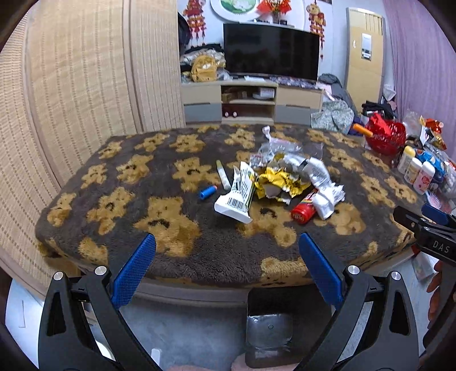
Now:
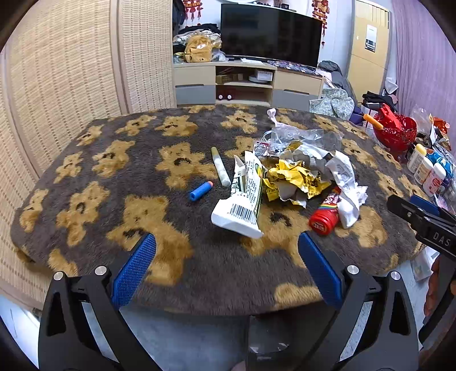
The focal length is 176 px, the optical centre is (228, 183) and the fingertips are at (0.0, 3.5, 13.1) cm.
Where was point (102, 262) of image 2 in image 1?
[130, 244]
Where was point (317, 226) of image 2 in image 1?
[297, 216]
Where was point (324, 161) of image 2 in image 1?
[302, 167]
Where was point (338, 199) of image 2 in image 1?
[314, 195]
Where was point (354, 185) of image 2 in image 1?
[330, 185]
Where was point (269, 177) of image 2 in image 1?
[259, 181]
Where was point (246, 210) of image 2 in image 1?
[239, 202]
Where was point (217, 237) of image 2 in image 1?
[219, 224]
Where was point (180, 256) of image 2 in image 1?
[192, 237]
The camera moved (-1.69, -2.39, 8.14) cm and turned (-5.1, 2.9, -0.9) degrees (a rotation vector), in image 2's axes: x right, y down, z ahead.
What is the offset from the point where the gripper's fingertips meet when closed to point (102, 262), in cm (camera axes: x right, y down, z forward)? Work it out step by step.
Same point in image 1: (130, 244)
Lens distortion: too large to triangulate
Depth ≈ 16.3 cm
Right of the camera ≈ -15.9 cm
Down from the camera ≈ 10.0 cm
Offset = (right, down, depth) - fingertips = (-15.9, 10.0, 16.3) - (0.0, 3.5, 13.1) = (-15.9, 6.5, 3.2) cm
Would the fingertips close on that exact spot? no
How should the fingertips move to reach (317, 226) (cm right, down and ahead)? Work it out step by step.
Same point in image 1: (297, 216)
Lens distortion: too large to triangulate
Depth ≈ 20.6 cm
Right of the camera ≈ 11.8 cm
Down from the camera ≈ 5.6 cm
Offset = (right, down, depth) - fingertips = (11.8, 5.6, 20.6) - (0.0, 3.5, 13.1) = (11.8, 2.1, 7.5) cm
Would the fingertips close on that exact spot? no
